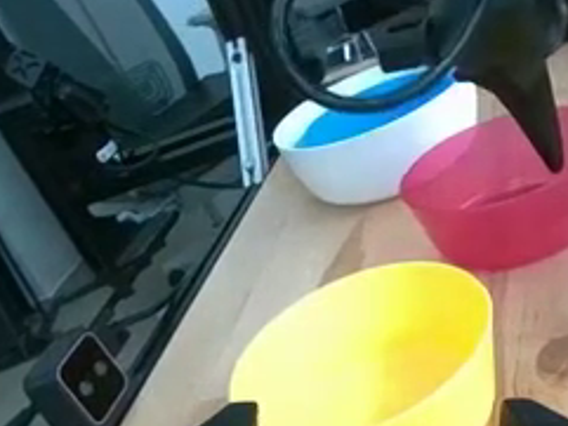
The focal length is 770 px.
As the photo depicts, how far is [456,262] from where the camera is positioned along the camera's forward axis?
44.2cm

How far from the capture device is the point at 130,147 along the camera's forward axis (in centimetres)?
93.2

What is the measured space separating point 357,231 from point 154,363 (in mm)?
165

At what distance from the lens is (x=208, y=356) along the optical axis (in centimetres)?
47.5

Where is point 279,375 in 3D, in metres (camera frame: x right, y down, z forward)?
(-0.002, 0.079, 0.363)

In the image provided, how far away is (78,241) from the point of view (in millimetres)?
3030

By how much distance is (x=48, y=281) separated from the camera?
3.004 meters

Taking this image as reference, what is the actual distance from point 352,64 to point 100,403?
1.714ft

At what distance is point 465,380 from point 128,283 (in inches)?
104.83

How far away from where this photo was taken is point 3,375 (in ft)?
9.426

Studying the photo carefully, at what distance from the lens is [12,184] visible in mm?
2972

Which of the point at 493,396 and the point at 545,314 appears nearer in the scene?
the point at 493,396

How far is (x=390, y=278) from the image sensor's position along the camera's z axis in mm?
371

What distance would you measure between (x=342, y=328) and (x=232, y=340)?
0.395 ft

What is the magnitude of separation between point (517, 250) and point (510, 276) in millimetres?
15

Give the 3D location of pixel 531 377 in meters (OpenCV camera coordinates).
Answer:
(0.111, 0.074, 0.332)

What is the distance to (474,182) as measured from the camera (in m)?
0.507

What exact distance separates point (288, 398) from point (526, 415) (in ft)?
0.905

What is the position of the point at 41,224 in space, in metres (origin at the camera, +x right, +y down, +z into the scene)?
(-0.938, 0.053, 3.027)
